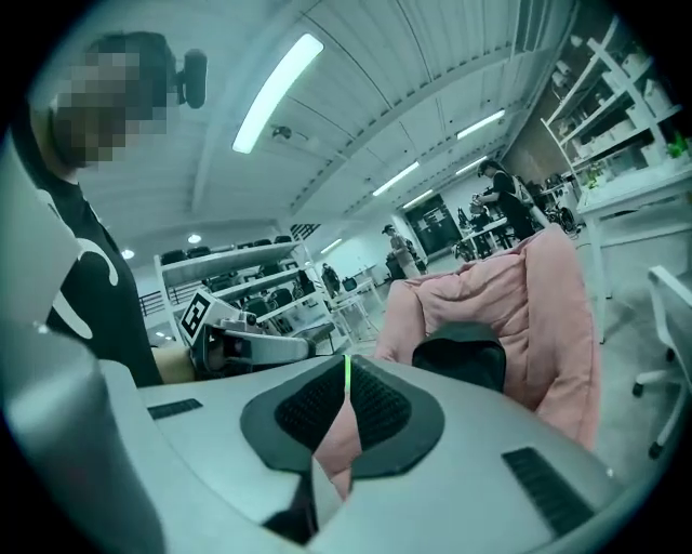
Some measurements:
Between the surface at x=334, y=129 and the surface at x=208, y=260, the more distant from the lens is the surface at x=334, y=129.
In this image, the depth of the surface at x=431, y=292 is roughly fifty-four centimetres.
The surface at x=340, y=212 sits four hundred sixty-three centimetres from the camera.
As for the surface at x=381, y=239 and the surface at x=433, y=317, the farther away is the surface at x=381, y=239.
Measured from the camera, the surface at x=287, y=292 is two hundred twenty-eight centimetres away.
